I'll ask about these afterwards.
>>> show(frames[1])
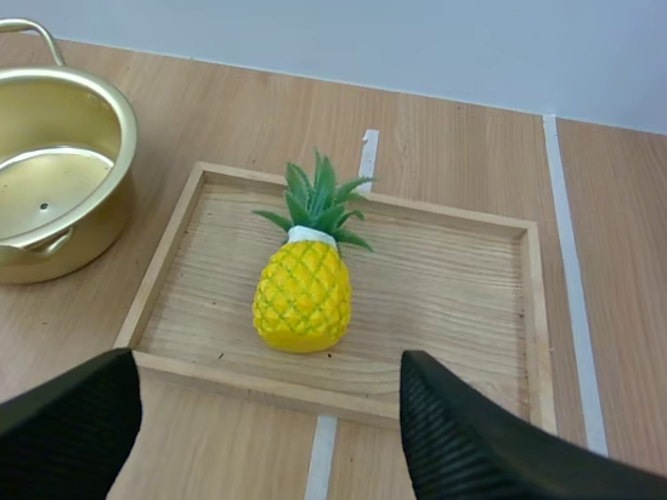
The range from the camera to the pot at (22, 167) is 36 cm.
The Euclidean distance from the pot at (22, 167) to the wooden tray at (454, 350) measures 35 cm.
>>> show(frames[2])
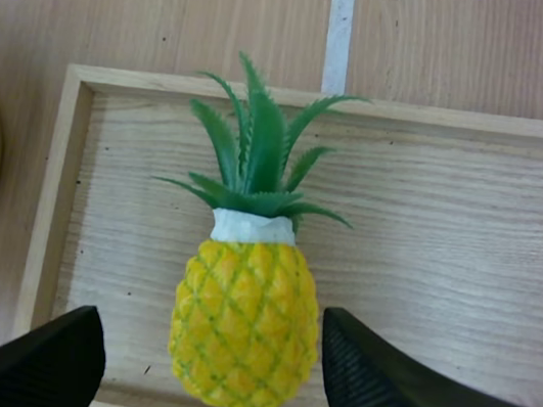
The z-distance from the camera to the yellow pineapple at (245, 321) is 13 cm.
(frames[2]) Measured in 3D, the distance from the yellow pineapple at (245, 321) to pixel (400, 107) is 12 cm.
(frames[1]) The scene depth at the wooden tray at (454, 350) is 31 cm.
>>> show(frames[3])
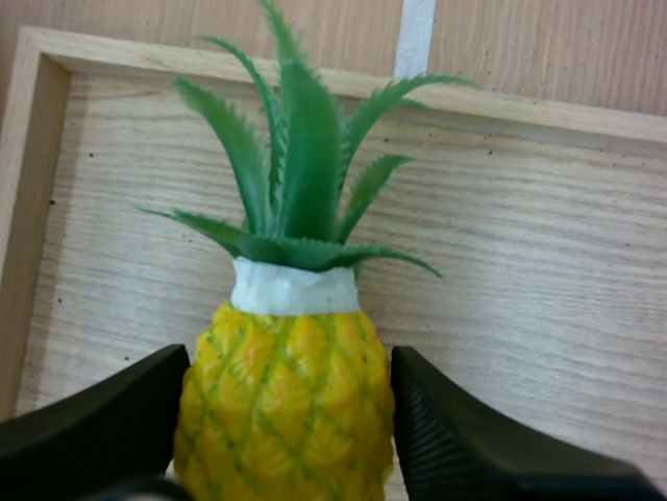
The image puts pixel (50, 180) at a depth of 14 cm.
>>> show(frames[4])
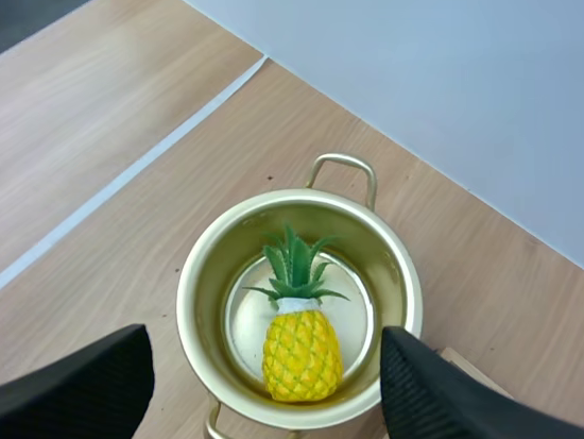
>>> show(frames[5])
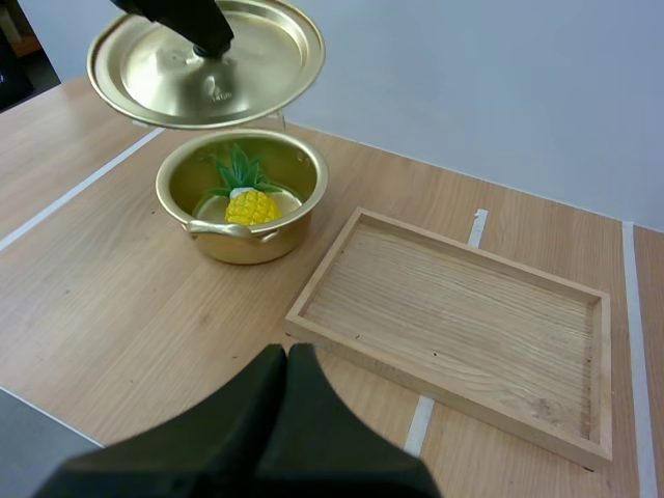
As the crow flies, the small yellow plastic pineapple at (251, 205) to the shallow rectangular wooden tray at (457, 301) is 21 cm.
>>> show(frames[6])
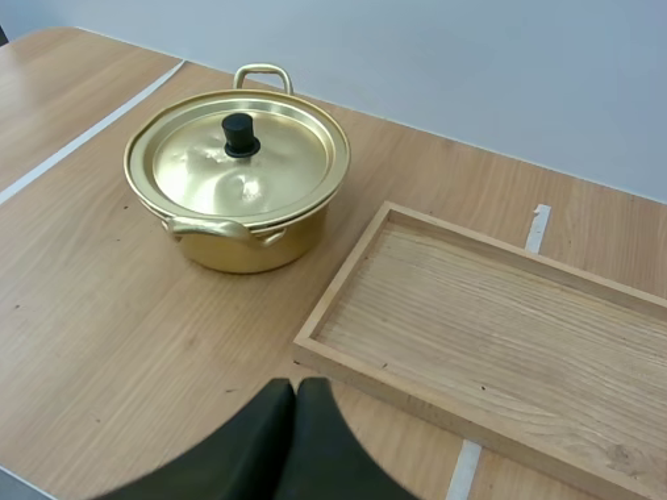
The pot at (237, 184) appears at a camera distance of 37 cm.
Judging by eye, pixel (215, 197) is 36 cm from the camera.
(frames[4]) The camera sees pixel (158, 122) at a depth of 43 cm.
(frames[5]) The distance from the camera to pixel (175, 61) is 29 cm.
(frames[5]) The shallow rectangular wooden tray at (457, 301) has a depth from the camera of 38 cm.
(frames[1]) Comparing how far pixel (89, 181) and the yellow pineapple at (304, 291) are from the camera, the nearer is the yellow pineapple at (304, 291).
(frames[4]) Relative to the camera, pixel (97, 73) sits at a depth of 46 cm.
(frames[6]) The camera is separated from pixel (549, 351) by 36 cm.
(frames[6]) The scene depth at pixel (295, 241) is 39 cm.
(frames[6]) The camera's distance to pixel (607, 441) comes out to 31 cm.
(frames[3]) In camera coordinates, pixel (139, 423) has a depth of 9 cm.
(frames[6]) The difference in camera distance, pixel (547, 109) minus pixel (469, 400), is 14 cm.
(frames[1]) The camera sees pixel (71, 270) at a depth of 32 cm.
